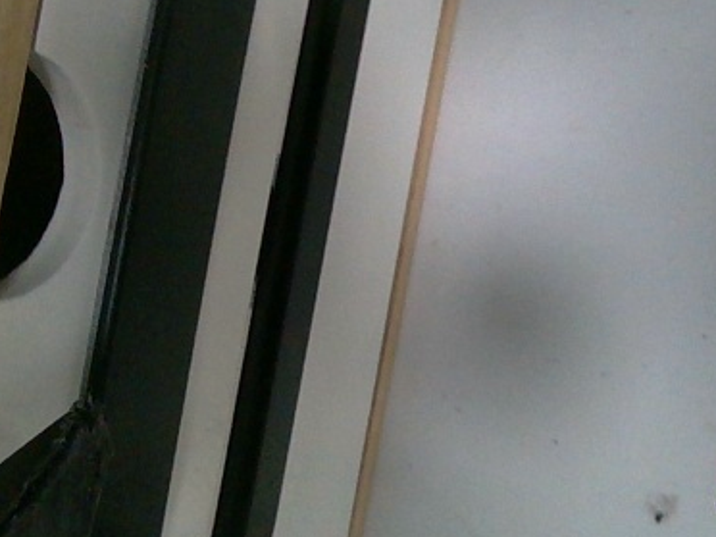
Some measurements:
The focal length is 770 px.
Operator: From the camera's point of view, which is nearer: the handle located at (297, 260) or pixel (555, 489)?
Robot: Comparing the handle located at (297, 260) with pixel (555, 489), the nearer to the camera is the handle located at (297, 260).
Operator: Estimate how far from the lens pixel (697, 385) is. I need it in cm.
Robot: The photo places pixel (697, 385) at a depth of 26.1 centimeters.
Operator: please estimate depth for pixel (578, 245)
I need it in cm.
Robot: In camera coordinates, pixel (578, 245) has a depth of 27.8 centimeters.
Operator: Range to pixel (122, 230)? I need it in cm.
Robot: The estimated depth of pixel (122, 230) from the camera is 14.3 centimeters.
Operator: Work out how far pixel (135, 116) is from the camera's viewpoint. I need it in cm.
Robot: From the viewpoint of this photo, pixel (135, 116) is 14.4 centimeters away.
